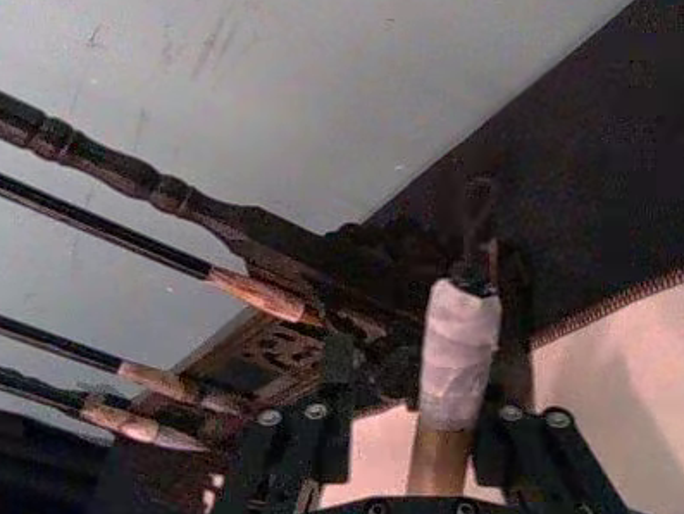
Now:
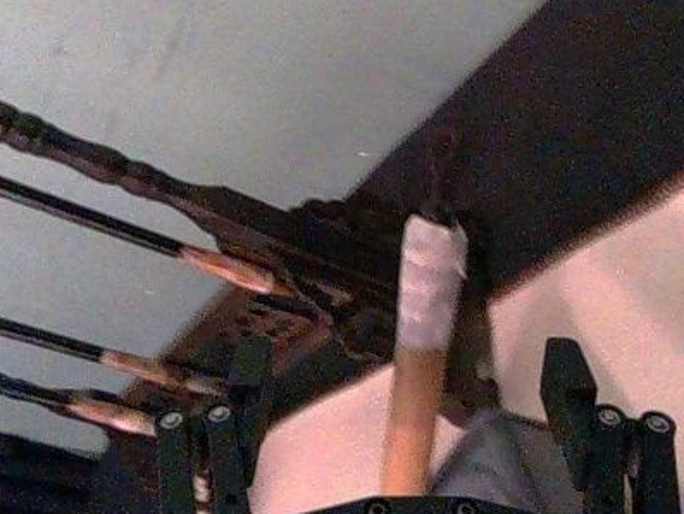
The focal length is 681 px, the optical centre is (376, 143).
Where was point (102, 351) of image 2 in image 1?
[118, 361]
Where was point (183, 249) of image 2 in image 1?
[210, 270]
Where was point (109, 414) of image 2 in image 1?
[121, 422]
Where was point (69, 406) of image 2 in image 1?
[81, 410]
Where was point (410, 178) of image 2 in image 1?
[448, 197]
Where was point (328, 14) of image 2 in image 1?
[374, 22]
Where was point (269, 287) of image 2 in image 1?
[299, 316]
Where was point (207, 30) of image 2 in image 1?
[246, 30]
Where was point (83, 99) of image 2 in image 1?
[114, 92]
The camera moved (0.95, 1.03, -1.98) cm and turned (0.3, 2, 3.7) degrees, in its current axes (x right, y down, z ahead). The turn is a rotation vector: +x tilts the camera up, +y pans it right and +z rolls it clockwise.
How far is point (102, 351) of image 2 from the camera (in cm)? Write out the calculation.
Same point in image 1: (118, 361)
Lens distortion: small
Without the rotation = (118, 361) rotated by (-0.3, -2, -3.7) degrees = (105, 385)
Disparity in y = 385 − 351 = 34 px
Pixels from centre = 385 − 143 = 242 px
Depth = (focal length × move down − pixels from centre × move ahead) / disparity = (681 × 1.03 − 242 × (-1.98)) / 34 = (701.43 − (-479.16)) / 34 = 1180.59 / 34 = 34.7 cm
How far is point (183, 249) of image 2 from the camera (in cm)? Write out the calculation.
Same point in image 1: (210, 270)
Lens distortion: small
Without the rotation = (210, 270) rotated by (-0.3, -2, -3.7) degrees = (193, 286)
Disparity in y = 286 − 249 = 37 px
Pixels from centre = 286 − 143 = 143 px
Depth = (focal length × move down − pixels from centre × move ahead) / disparity = (681 × 1.03 − 143 × (-1.98)) / 37 = (701.43 − (-283.14)) / 37 = 984.57 / 37 = 26.6 cm
